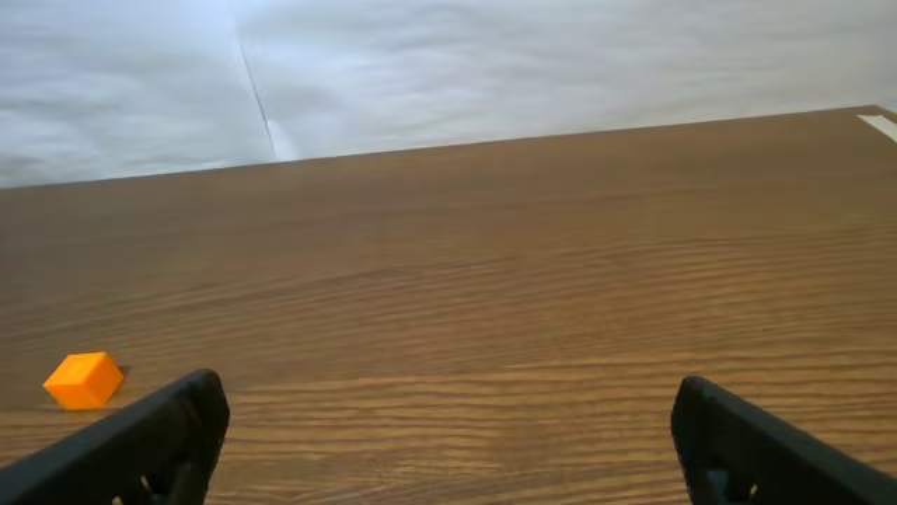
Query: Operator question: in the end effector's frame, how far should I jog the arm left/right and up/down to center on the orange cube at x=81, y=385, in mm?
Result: 240 mm to the left / 140 mm down.
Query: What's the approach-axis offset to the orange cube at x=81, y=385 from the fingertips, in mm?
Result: Approximately 144 mm.
